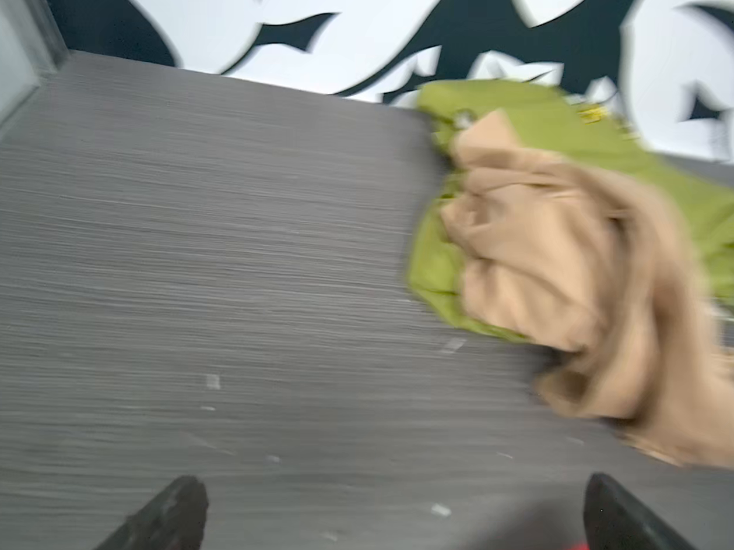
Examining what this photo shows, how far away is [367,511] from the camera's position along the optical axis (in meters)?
0.248

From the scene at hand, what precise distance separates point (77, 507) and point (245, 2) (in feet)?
1.633

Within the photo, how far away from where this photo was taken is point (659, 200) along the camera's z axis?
0.777ft

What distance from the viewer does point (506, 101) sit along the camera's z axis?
0.500 m

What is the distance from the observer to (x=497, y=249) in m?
0.286

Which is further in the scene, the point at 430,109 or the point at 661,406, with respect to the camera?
the point at 430,109

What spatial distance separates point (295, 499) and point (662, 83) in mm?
681

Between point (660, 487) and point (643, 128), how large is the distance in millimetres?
524

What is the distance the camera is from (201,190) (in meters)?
0.392

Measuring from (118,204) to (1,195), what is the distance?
3.56 inches

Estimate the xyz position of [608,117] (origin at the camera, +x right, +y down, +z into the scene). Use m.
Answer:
(0.335, -0.202, 0.523)

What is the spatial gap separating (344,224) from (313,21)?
27.3 cm

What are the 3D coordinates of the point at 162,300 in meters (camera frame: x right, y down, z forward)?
(-0.160, 0.019, 0.317)

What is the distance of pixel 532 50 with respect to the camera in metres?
0.518

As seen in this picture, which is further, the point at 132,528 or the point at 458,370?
the point at 458,370

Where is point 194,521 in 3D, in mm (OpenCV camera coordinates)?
(-41, 55, 95)

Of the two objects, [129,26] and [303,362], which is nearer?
[303,362]

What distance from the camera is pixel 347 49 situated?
1.704ft

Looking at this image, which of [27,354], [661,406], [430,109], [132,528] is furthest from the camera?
[430,109]

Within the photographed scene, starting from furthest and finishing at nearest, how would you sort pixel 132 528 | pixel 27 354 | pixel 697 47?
pixel 697 47
pixel 27 354
pixel 132 528

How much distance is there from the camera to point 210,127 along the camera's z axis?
1.480 ft

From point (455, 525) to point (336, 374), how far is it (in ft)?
0.407

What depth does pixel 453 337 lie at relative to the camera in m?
0.331
